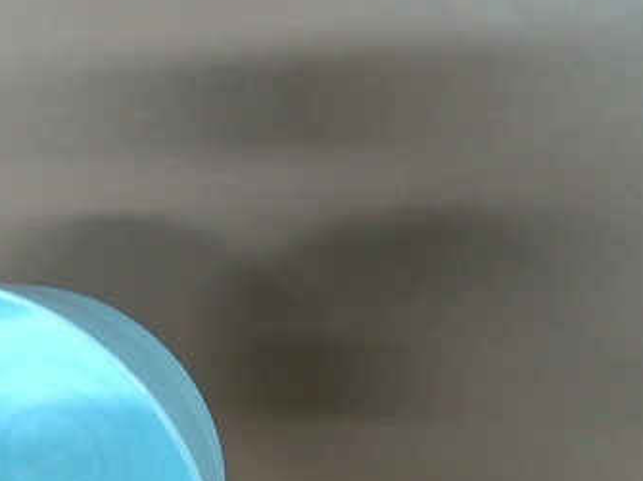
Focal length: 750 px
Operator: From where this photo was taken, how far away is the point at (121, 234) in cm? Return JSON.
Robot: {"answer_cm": 26.3}
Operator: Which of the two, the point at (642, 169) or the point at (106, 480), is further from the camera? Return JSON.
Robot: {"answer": "point at (642, 169)"}
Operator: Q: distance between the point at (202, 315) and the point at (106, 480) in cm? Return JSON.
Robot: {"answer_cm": 8.0}
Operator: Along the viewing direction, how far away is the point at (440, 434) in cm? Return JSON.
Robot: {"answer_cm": 25.7}
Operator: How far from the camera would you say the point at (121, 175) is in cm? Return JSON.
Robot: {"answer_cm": 25.7}
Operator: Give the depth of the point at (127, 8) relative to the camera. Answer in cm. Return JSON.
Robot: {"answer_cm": 24.3}
